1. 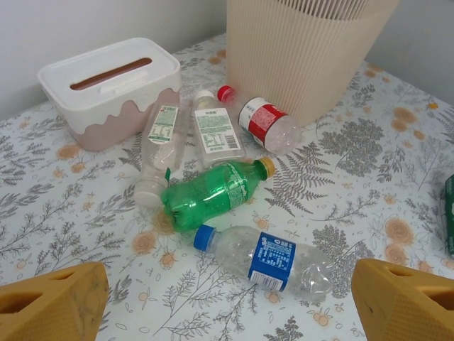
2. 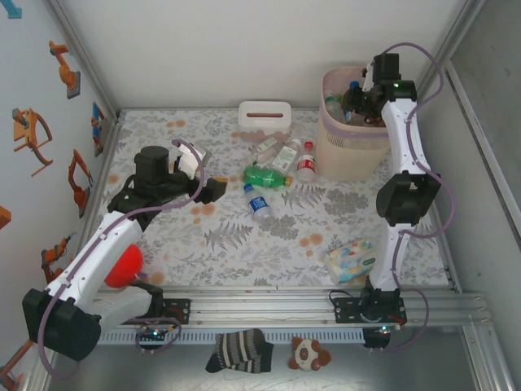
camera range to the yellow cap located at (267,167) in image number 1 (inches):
15.3
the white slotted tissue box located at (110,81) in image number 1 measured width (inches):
7.6
